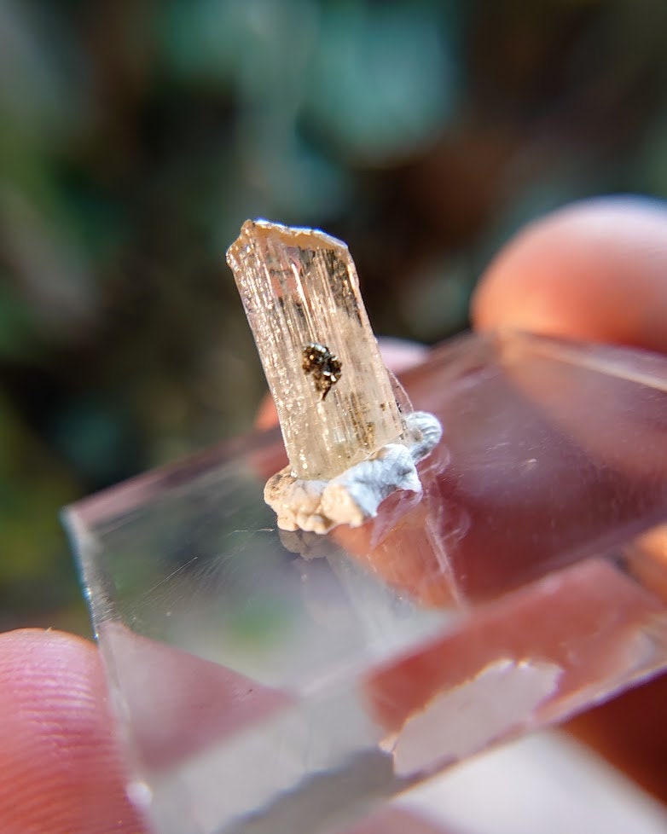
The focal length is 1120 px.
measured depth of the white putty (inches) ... 3
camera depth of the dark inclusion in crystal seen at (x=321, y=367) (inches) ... 3
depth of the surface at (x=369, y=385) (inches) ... 3
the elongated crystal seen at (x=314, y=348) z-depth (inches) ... 3
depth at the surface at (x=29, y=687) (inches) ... 3
